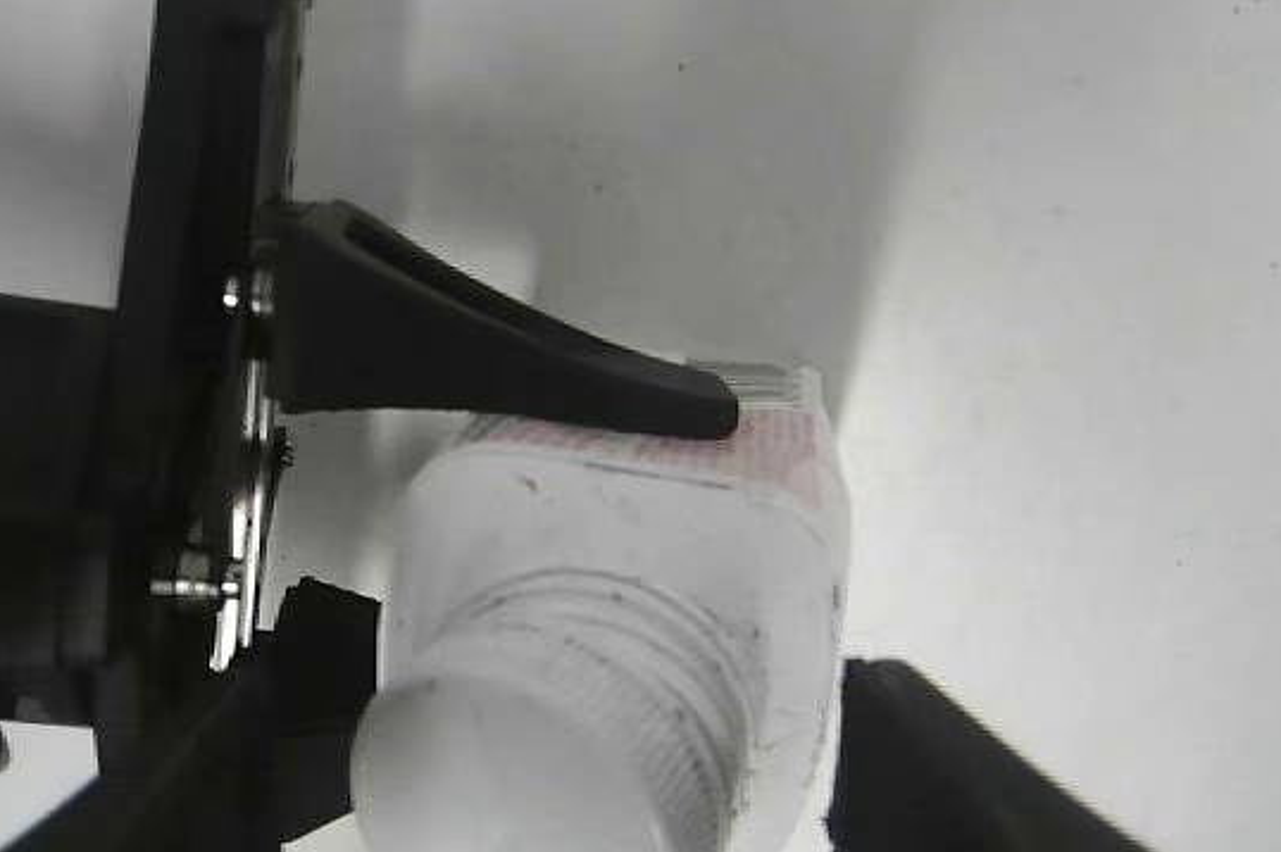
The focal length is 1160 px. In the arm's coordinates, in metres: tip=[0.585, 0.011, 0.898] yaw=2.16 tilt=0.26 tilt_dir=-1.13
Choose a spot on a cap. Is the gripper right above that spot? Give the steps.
Cap: pixel (544, 822)
Going straight down, the gripper lands at: (559, 748)
Error right in the picture ≈ -0.001 m
Error up in the picture ≈ -0.004 m
Picture right, in the arm's axes = (cos(yaw), sin(yaw)) = (cos(2.16), sin(2.16)) = (-0.556, 0.831)
Picture up, in the arm's axes = (-sin(yaw), cos(yaw)) = (-0.831, -0.556)
Move = error right × picture right + error up × picture up = -0.001 × (-0.556, 0.831) + (-0.004) × (-0.831, -0.556) = (0.004, 0.001) m
Target = tip + move = (0.585, 0.011) + (0.004, 0.001) = (0.589, 0.012) m
Distance to move = √(0.004² + 0.001²) = 0.004 m
Lined up (within 0.02 m)? 0.004 < 0.02, so yes
